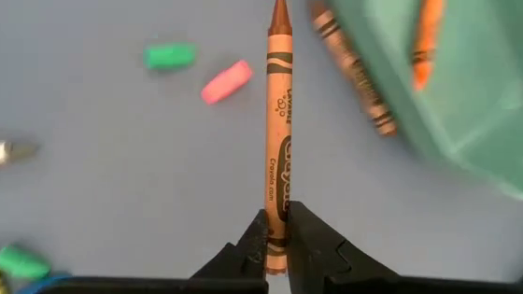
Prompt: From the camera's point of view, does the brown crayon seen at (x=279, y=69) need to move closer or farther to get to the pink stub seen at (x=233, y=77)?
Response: farther

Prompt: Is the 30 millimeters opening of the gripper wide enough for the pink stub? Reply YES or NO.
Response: YES

